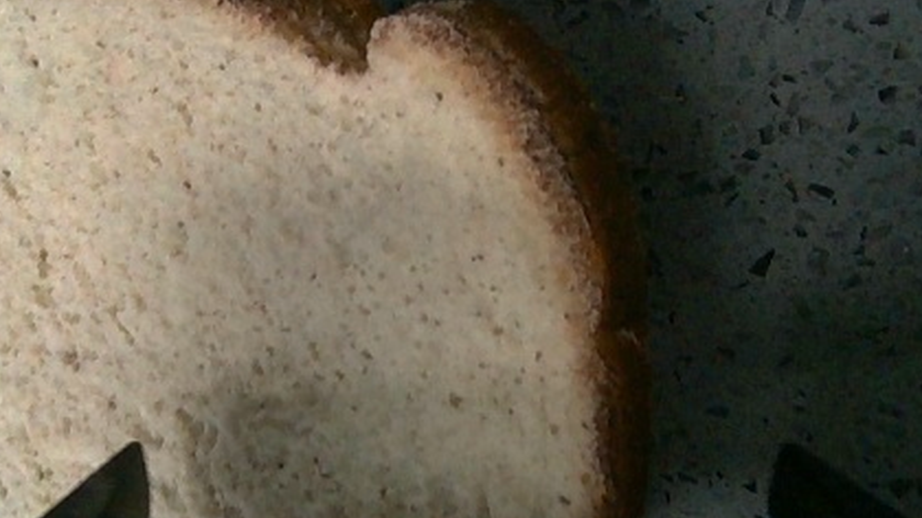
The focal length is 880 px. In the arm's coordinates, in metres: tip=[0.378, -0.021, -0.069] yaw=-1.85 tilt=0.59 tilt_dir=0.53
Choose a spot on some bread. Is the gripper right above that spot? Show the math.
Bread: pixel (222, 216)
Spot straight below the gripper: (440, 467)
Error right in the picture ≈ -0.027 m
Error up in the picture ≈ 0.029 m
Picture right, in the arm's axes = (cos(yaw), sin(yaw)) = (cos(-1.85), sin(-1.85)) = (-0.276, -0.961)
Picture up, in the arm's axes = (-sin(yaw), cos(yaw)) = (0.961, -0.276)
Move = error right × picture right + error up × picture up = -0.027 × (-0.276, -0.961) + 0.029 × (0.961, -0.276) = (0.035, 0.018) m
Goal = tip + move = (0.378, -0.021) + (0.035, 0.018) = (0.413, -0.003) m
Distance to move = √(0.035² + 0.018²) = 0.039 m
Lined up (within 0.02 m)? 0.039 ≥ 0.02, so no
